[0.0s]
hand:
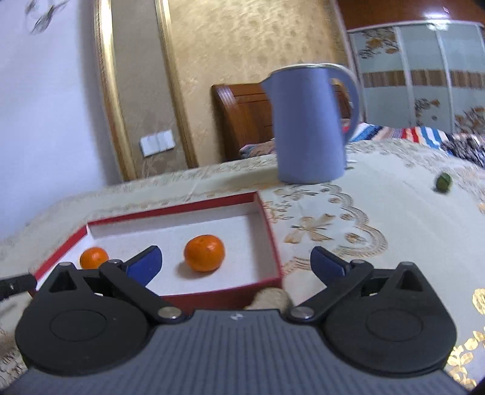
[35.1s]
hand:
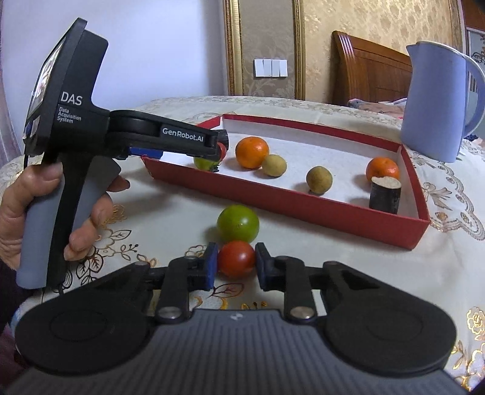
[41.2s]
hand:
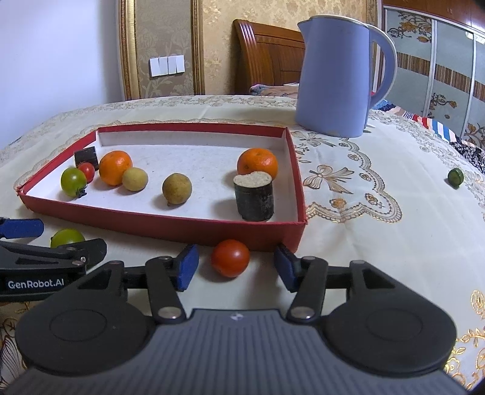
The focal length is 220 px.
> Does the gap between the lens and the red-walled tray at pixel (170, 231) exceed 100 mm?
yes
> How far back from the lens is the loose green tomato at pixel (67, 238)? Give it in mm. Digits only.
142
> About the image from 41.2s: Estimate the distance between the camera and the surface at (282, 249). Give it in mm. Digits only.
126
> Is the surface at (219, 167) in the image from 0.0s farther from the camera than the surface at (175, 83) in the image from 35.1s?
no
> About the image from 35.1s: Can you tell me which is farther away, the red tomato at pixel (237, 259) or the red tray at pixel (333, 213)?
red tray
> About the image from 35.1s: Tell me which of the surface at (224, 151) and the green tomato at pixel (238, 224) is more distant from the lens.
surface at (224, 151)
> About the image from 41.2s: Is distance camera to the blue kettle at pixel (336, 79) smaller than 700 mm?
yes
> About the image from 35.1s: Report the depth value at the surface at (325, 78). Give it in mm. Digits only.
1111
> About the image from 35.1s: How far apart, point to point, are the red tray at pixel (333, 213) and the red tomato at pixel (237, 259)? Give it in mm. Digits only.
97
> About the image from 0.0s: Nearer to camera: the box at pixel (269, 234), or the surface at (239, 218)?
box at pixel (269, 234)
